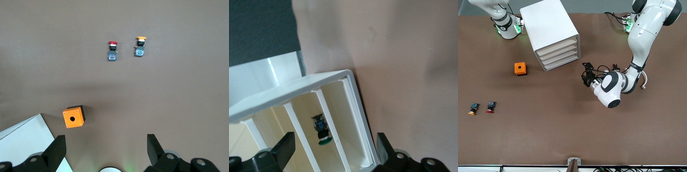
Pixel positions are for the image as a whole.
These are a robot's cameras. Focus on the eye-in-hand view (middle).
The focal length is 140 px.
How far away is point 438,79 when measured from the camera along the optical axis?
0.165 meters

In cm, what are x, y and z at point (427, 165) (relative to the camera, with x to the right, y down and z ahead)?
(5.6, 5.3, 9.2)

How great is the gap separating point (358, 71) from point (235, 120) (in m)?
0.247

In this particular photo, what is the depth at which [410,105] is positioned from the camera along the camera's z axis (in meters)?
0.215

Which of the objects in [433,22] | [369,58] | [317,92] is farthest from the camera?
[317,92]

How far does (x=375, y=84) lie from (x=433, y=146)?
0.136m

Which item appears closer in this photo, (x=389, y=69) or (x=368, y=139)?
(x=389, y=69)

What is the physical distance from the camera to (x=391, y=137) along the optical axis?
0.290 meters

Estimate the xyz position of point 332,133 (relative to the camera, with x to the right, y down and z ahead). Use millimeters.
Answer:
(-27, 104, 315)

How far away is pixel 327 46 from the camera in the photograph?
407mm

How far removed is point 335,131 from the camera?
31.6cm

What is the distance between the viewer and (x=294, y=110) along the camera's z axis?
0.273 meters

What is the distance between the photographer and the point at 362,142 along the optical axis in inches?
14.45

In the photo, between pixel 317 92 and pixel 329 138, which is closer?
pixel 317 92

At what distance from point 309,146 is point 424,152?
217 mm

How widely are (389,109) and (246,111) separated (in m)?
0.257

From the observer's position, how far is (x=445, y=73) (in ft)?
0.511
